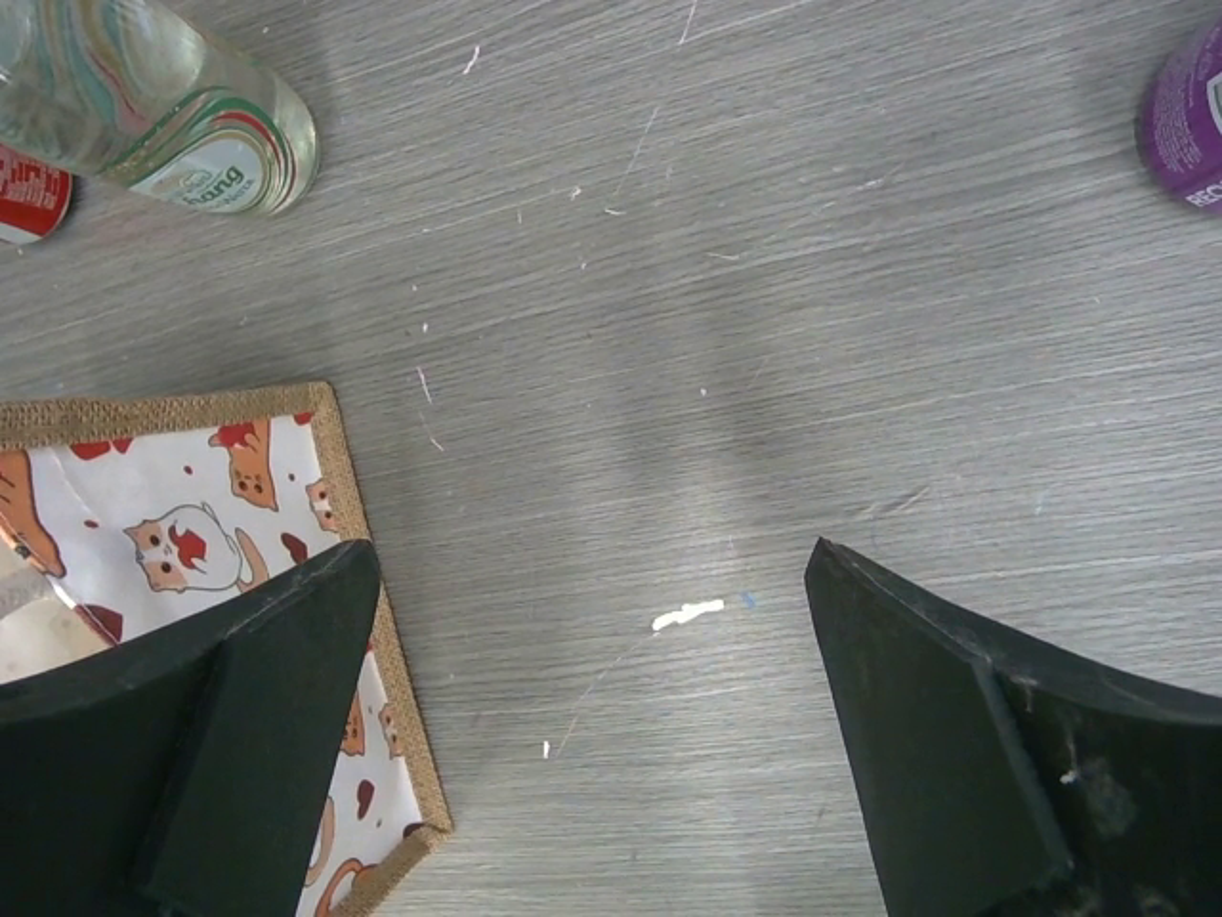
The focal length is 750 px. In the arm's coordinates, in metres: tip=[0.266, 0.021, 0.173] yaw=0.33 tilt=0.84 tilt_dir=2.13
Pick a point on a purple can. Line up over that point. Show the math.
Purple can: pixel (1180, 109)
Going straight down, the gripper lands at: (695, 487)
Gap right in the image ≈ 0.150 m
Gap up in the image ≈ 0.120 m
Image right, in the arm's axes = (cos(yaw), sin(yaw)) = (cos(0.33), sin(0.33)) = (0.946, 0.324)
Image up, in the arm's axes = (-sin(yaw), cos(yaw)) = (-0.324, 0.946)
Move = gap right × image right + gap up × image up = 0.150 × (0.946, 0.324) + 0.120 × (-0.324, 0.946) = (0.103, 0.162) m
New position = tip + move = (0.266, 0.021) + (0.103, 0.162) = (0.369, 0.183) m
Distance to move = √(0.103² + 0.162²) = 0.192 m
Lined up to begin with (within 0.02 m)? 0.192 ≥ 0.02, so no
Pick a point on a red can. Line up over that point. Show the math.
Red can: pixel (35, 191)
Going straight down, the gripper lands at: (695, 487)
Gap right in the image ≈ -0.300 m
Gap up in the image ≈ 0.132 m
Image right, in the arm's axes = (cos(yaw), sin(yaw)) = (cos(0.33), sin(0.33)) = (0.946, 0.324)
Image up, in the arm's axes = (-sin(yaw), cos(yaw)) = (-0.324, 0.946)
Move = gap right × image right + gap up × image up = -0.300 × (0.946, 0.324) + 0.132 × (-0.324, 0.946) = (-0.327, 0.028) m
New position = tip + move = (0.266, 0.021) + (-0.327, 0.028) = (-0.061, 0.049) m
Distance to move = √((-0.327)² + 0.028²) = 0.328 m
Lined up to begin with (within 0.02 m)? 0.328 ≥ 0.02, so no
